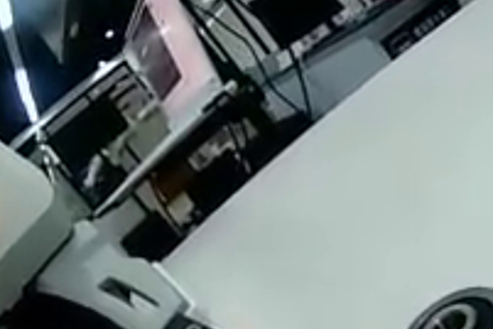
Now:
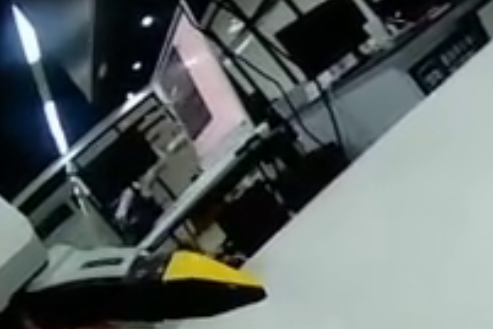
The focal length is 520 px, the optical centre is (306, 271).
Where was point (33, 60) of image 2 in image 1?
[6, 25]
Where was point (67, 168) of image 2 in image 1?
[37, 136]
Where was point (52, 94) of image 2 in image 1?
[24, 61]
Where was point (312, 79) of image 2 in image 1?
[285, 48]
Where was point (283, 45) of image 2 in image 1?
[256, 15]
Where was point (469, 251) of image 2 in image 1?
[426, 189]
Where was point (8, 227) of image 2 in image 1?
moved
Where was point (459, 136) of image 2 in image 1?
[424, 91]
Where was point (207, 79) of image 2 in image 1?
[177, 38]
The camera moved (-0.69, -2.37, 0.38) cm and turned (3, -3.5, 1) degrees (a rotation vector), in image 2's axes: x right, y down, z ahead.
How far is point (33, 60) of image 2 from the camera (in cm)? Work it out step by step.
Match in image 1: (6, 25)
Lens distortion: too large to triangulate
Depth by eye ≈ 338.3 cm
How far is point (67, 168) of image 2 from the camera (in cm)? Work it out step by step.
Match in image 1: (37, 136)
Lens distortion: too large to triangulate
Depth by eye ≈ 456.5 cm
